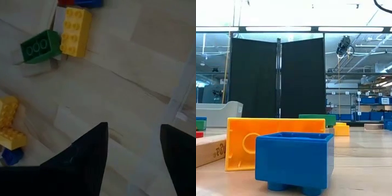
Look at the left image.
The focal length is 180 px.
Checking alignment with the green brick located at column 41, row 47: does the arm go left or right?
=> It's left for the green brick located at column 41, row 47.
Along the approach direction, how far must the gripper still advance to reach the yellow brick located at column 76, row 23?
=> Roughly 166 millimetres.
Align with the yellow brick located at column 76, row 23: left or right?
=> The yellow brick located at column 76, row 23? left.
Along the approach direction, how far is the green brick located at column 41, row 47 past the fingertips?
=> 171 millimetres or so.
